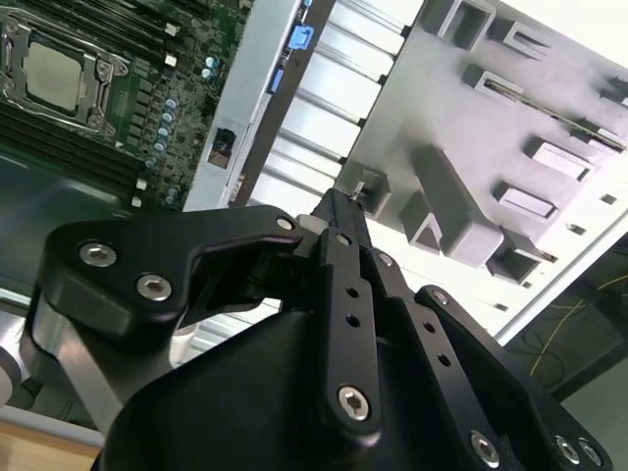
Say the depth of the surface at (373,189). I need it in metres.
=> roughly 0.357m
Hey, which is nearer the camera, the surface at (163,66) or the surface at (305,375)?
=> the surface at (305,375)
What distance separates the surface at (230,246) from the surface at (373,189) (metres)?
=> roughly 0.277m
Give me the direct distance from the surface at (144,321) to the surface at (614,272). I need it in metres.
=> roughly 1.699m
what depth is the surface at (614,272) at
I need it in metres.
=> roughly 1.357m
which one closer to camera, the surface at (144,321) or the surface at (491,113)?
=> the surface at (144,321)
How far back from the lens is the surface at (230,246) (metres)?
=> roughly 0.095m
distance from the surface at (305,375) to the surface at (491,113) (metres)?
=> roughly 0.325m
